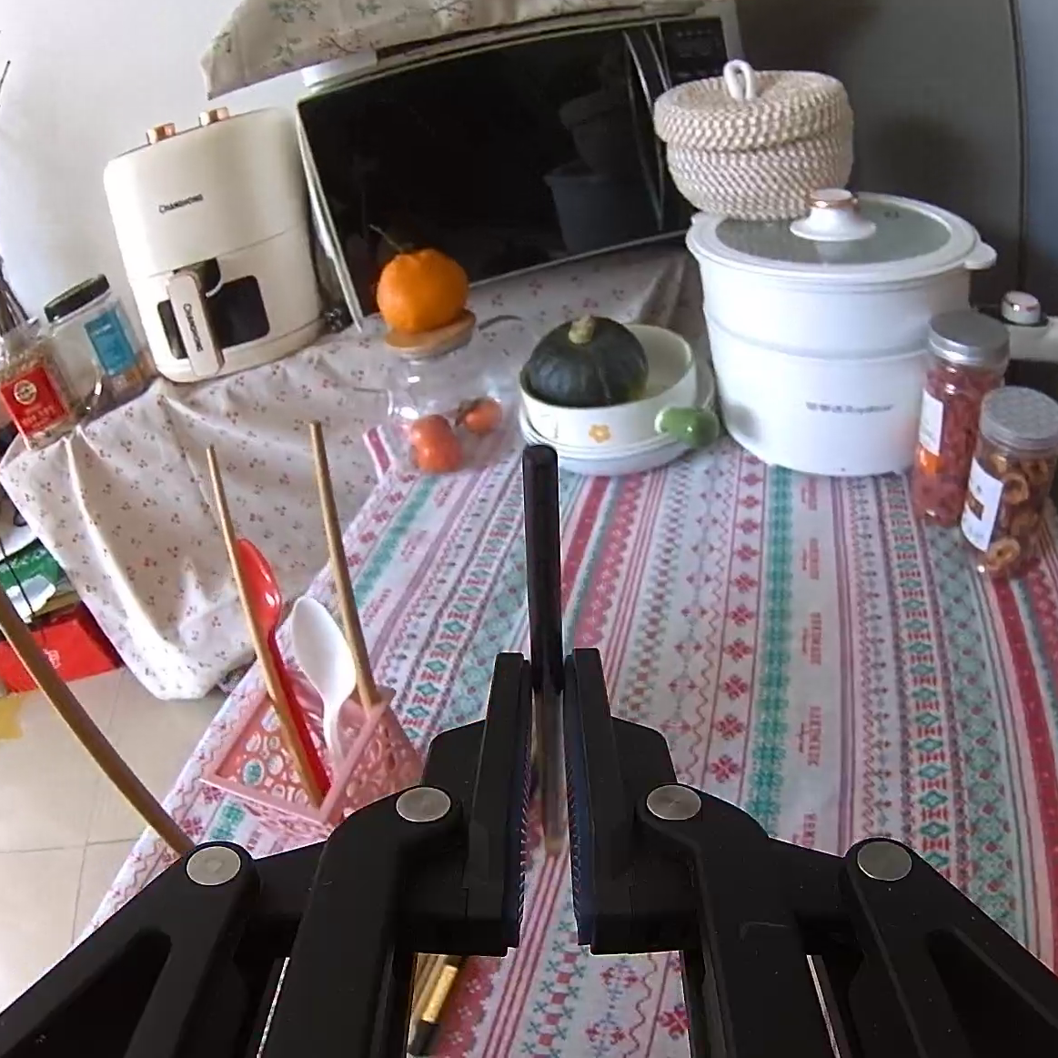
1. Looking at a see-through print of this image from the printed side, is the white cooker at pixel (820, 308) to the right or left of the dark squash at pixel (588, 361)?
right
2. With x set to the white cooker's center column, would img[:, :x] contain the dark squash's center?
yes
